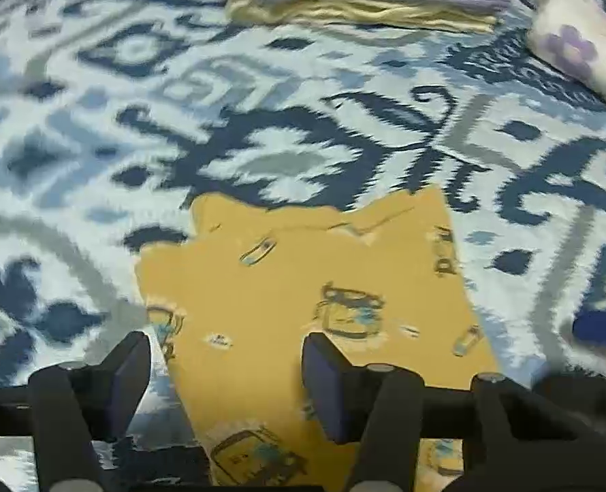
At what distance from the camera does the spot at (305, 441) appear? 0.175 m
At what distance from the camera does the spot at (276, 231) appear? 0.247 m
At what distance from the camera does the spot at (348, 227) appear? 0.260 m
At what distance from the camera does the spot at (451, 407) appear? 0.096 m
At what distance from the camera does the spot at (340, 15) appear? 0.417 m
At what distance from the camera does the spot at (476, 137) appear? 0.352 m
